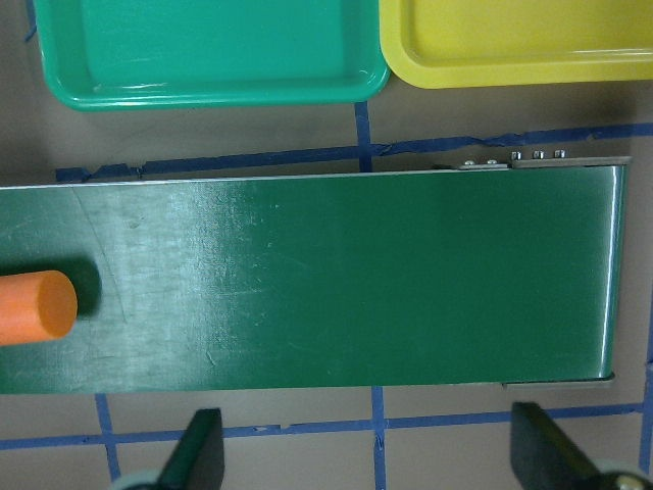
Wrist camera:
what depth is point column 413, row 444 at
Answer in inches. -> 16.8
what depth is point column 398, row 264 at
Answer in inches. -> 12.6
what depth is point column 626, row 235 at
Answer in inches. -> 15.1
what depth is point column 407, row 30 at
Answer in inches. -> 13.4
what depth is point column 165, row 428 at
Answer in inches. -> 16.9
